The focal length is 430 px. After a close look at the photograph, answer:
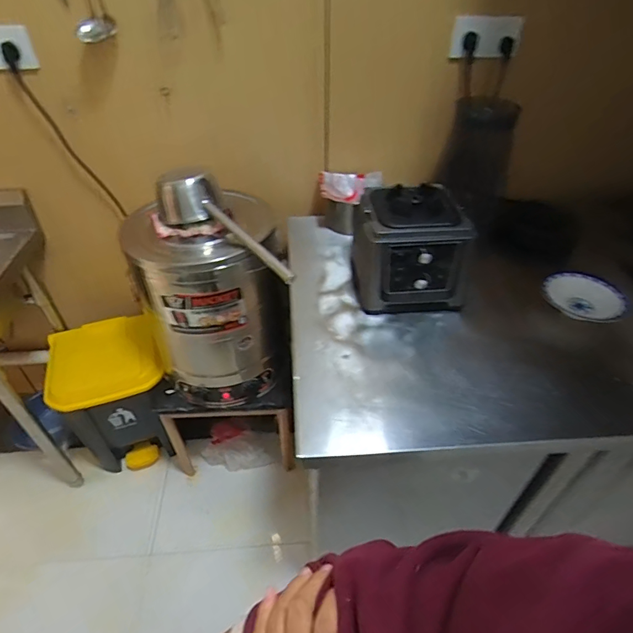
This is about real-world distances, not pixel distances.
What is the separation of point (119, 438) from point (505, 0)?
1605mm

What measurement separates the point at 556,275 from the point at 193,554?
1259 mm

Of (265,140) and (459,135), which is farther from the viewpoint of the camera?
(265,140)

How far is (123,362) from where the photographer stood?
1.257 metres

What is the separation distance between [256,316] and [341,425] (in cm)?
49.8

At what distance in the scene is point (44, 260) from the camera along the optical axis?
1307 millimetres

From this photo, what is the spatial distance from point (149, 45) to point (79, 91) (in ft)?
0.722

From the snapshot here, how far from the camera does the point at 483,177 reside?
3.755ft

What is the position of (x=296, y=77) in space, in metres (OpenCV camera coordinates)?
(-0.051, -0.619, 1.101)

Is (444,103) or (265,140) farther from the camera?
(265,140)

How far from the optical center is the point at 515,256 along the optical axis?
1158mm

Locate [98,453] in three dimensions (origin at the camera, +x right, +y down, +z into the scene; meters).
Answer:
(-0.696, 0.438, 1.359)

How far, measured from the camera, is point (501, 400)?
2.541 feet

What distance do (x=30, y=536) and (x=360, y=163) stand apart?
1.456 metres

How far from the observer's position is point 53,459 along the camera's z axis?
1278 mm

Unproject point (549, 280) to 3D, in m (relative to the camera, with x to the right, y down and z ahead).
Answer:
(0.523, -0.080, 0.957)

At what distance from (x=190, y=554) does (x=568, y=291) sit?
4.128ft

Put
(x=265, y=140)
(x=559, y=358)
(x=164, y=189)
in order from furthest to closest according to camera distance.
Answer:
(x=265, y=140) > (x=164, y=189) > (x=559, y=358)

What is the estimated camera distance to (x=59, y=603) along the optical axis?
113.7cm

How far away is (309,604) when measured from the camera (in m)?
0.295

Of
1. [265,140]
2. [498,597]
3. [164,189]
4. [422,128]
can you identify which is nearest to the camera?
[498,597]

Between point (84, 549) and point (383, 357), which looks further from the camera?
point (84, 549)

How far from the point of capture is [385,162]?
120.4 centimetres
